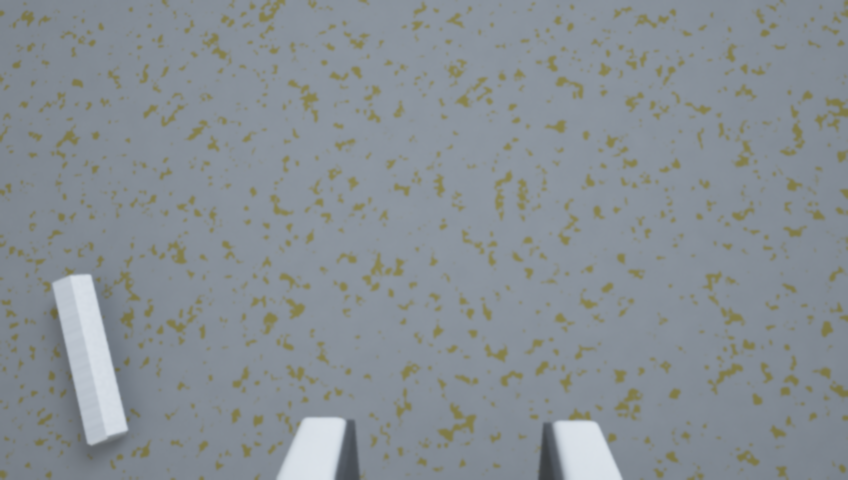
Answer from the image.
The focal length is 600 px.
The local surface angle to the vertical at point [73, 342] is 90 degrees.
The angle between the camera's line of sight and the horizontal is 76 degrees.
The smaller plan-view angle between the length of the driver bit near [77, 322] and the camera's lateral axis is 69 degrees.
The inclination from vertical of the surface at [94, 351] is 30 degrees.
